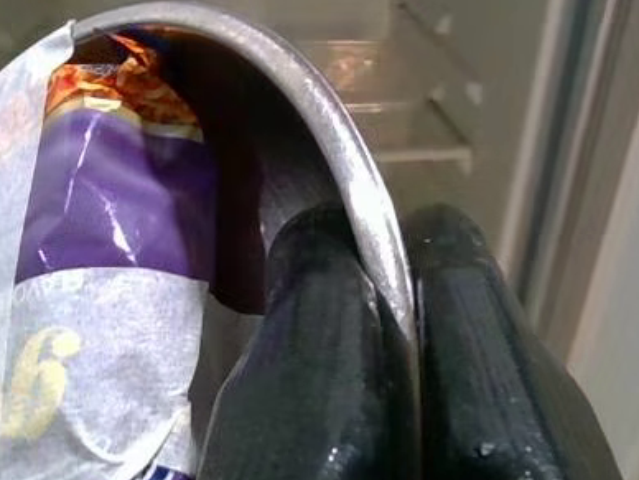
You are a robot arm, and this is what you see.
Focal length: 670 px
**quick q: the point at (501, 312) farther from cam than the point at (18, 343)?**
no

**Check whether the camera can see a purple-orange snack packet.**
yes

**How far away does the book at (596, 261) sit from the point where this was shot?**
I can't see the book here.

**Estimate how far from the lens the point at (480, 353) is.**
63 millimeters

